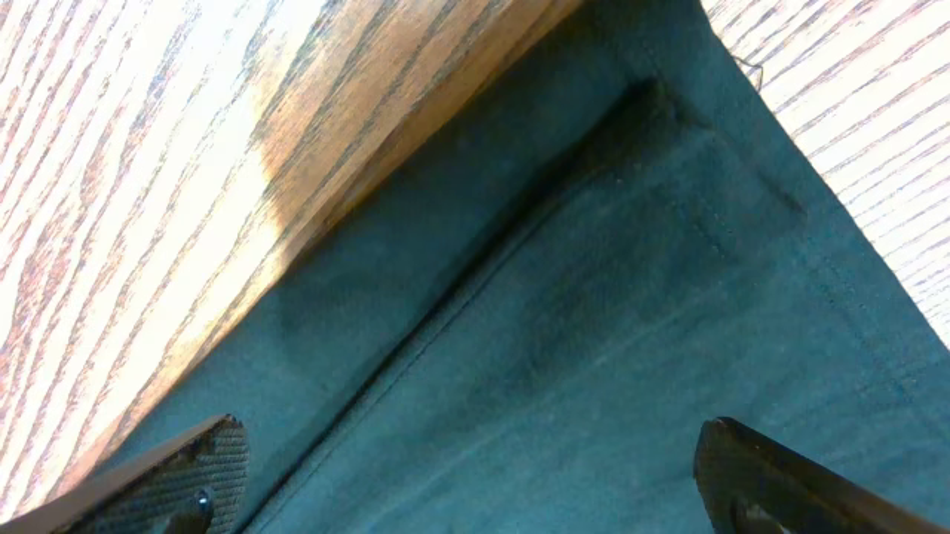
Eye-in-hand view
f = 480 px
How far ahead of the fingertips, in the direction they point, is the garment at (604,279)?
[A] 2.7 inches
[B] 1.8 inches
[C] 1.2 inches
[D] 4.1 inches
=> [A] 2.7 inches
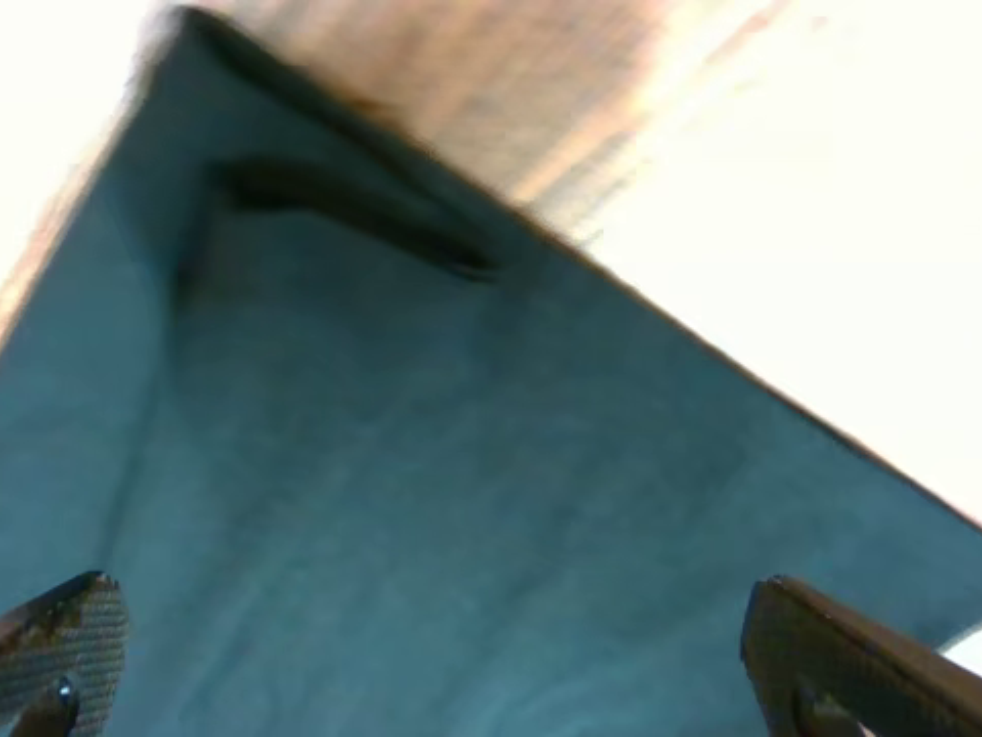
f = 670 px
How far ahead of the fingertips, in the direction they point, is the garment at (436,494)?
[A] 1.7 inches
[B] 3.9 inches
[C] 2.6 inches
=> [B] 3.9 inches
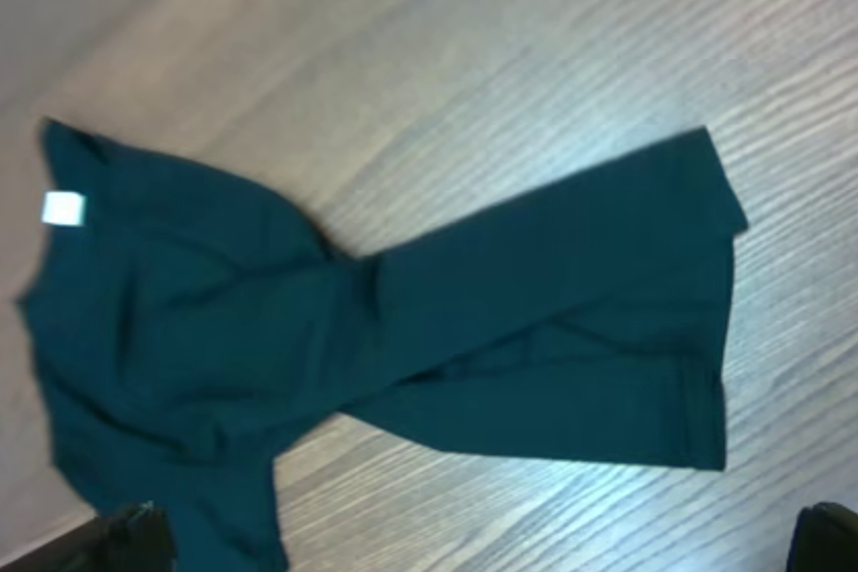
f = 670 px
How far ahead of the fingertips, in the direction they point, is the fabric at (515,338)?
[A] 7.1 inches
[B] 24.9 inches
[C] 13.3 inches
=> [C] 13.3 inches
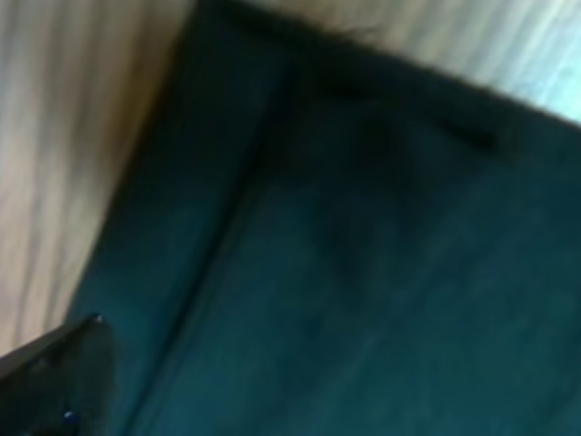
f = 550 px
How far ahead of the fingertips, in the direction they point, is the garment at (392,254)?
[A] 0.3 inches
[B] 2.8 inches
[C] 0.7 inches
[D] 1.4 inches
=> [B] 2.8 inches
